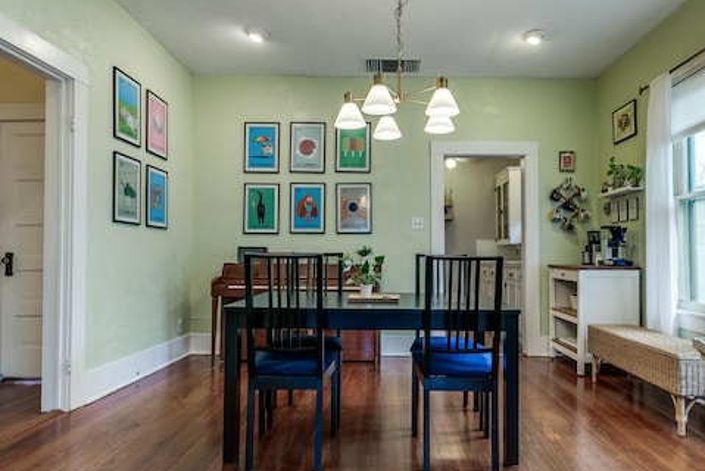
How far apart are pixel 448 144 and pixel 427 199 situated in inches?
22.2

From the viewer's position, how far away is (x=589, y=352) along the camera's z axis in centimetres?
367

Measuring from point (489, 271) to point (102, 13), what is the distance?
16.0ft

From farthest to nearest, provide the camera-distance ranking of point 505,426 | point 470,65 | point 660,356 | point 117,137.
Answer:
point 470,65 > point 117,137 > point 660,356 > point 505,426

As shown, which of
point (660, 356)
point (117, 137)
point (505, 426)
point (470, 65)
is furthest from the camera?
point (470, 65)

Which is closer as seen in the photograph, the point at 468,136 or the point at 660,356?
the point at 660,356

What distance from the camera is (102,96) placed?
132 inches

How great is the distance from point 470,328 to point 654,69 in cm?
282

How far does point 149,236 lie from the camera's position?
395 centimetres

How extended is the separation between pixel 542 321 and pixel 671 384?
2.02 meters

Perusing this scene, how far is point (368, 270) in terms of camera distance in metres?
2.78

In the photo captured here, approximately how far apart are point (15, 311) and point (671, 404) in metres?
4.66

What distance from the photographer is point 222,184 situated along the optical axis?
4802 mm

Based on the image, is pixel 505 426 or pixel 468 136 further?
pixel 468 136

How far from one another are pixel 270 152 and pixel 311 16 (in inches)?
59.1

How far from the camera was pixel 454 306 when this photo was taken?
8.00ft

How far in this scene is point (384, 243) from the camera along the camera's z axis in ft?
15.3

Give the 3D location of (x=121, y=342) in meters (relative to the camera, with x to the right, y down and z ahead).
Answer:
(-1.63, 0.76, 3.53)

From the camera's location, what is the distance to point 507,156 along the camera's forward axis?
4677 mm

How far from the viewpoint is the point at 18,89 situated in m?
3.77

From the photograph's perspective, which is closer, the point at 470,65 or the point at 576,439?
the point at 576,439

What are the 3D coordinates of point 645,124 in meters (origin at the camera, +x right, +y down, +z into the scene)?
(2.34, -0.89, 3.69)

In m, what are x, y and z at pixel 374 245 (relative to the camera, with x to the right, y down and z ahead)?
(0.23, 0.10, 4.69)
